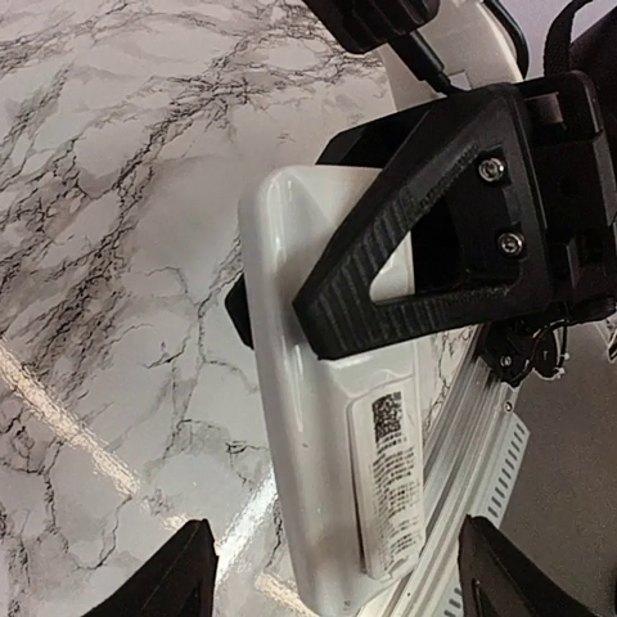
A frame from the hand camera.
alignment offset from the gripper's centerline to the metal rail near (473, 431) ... Right: 13.0 cm, then down: 16.5 cm.
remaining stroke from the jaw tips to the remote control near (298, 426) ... 1.5 cm.
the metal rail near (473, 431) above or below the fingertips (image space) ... Above.
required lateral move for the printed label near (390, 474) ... Right.
